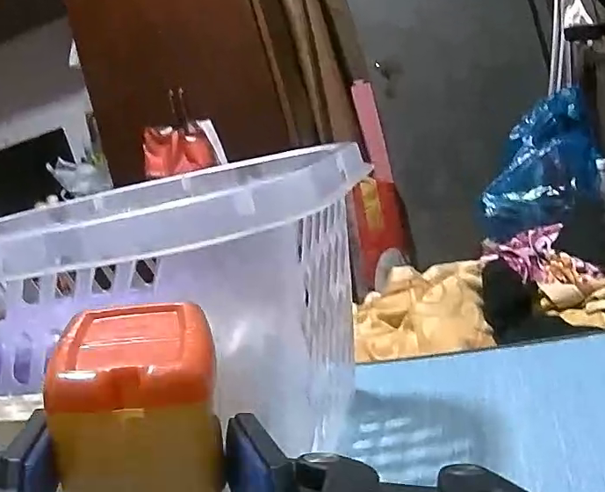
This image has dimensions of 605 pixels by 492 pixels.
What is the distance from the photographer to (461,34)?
8.379 ft

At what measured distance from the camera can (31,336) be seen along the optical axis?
0.234 m

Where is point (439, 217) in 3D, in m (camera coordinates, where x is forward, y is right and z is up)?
(2.708, 0.578, 0.120)

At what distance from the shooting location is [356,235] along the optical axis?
8.611 feet

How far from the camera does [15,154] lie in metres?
2.959

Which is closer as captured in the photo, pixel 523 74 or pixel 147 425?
pixel 147 425

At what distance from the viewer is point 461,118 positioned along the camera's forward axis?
262.4cm

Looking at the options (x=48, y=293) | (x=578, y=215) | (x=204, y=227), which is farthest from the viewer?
(x=578, y=215)

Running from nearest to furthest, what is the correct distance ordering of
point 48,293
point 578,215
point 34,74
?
point 48,293 → point 578,215 → point 34,74

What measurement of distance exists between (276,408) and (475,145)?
255.3 cm

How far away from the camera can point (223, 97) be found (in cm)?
247.5

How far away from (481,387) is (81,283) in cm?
20.6

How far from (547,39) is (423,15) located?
0.537 meters

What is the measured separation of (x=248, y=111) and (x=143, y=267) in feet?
7.592

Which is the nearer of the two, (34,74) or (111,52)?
(111,52)

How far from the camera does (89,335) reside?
5.34 inches

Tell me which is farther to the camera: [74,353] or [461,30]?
[461,30]

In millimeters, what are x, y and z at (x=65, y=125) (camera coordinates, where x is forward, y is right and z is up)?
(3142, -1187, 627)

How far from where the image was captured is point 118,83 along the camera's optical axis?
2542 mm

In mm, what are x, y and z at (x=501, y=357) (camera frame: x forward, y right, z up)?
(354, 114, -60)

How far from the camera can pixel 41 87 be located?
10.292 ft

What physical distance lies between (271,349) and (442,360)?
0.165m

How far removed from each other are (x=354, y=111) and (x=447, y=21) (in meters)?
0.560
